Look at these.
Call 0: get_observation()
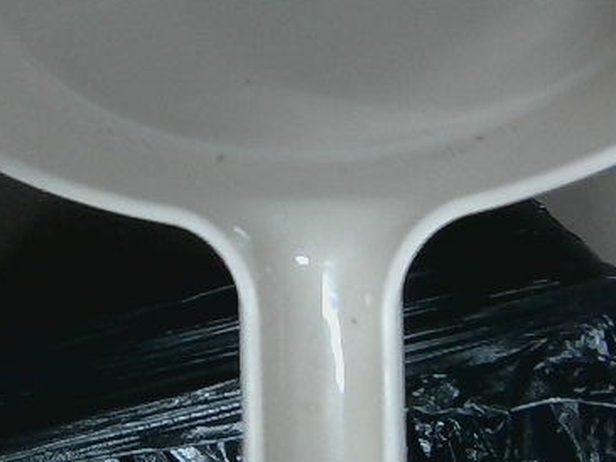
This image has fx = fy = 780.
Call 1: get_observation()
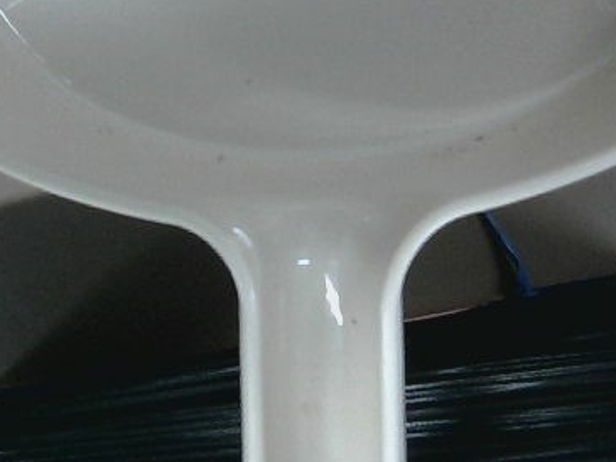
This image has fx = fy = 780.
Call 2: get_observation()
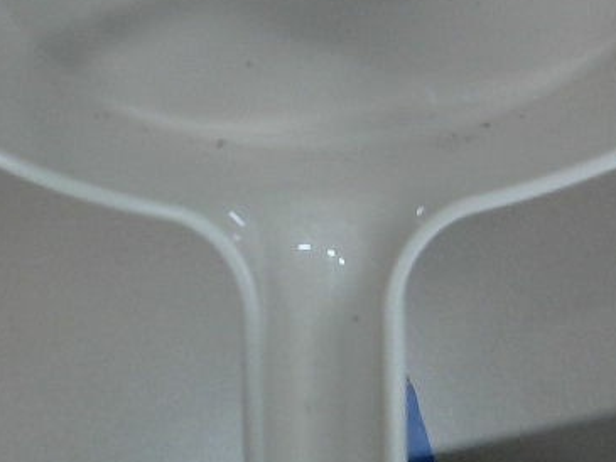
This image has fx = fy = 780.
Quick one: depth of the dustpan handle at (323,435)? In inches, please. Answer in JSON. {"estimate_in": 5.5}
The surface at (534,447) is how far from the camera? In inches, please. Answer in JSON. {"estimate_in": 9.9}
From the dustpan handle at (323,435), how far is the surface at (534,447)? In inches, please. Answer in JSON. {"estimate_in": 5.3}
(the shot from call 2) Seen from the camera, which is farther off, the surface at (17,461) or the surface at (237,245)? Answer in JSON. {"estimate": "surface at (17,461)"}
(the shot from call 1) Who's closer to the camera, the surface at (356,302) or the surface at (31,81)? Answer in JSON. {"estimate": "surface at (356,302)"}
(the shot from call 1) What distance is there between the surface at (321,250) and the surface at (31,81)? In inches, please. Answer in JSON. {"estimate_in": 3.8}
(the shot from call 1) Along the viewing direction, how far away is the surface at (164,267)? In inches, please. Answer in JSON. {"estimate_in": 12.1}
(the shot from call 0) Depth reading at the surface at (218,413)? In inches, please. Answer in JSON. {"estimate_in": 9.8}
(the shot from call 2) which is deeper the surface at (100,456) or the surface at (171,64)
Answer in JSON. {"estimate": "surface at (100,456)"}
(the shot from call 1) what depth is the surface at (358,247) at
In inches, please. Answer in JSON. {"estimate_in": 5.4}
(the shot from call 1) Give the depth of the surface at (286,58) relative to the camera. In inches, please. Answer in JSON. {"estimate_in": 7.8}
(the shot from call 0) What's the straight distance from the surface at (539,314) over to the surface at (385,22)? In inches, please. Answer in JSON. {"estimate_in": 4.0}
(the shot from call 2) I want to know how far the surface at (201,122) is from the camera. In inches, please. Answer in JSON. {"estimate_in": 7.7}
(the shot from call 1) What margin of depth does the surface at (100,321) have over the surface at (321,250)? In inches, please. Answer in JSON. {"estimate_in": 7.1}
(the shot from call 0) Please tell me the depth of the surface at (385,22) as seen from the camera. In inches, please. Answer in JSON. {"estimate_in": 7.7}
